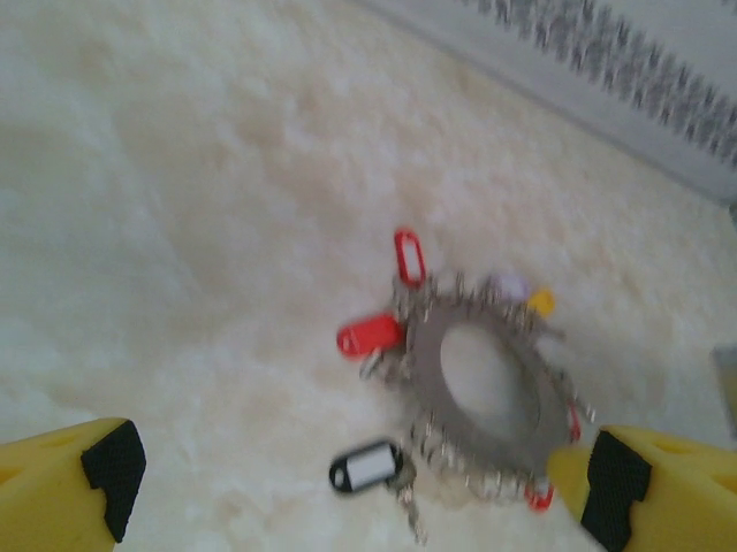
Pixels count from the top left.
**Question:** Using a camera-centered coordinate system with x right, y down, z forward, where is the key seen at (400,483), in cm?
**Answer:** (2.4, 12.2, 27.0)

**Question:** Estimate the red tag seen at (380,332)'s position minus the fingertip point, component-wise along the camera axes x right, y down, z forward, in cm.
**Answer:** (1.2, 0.1, 20.6)

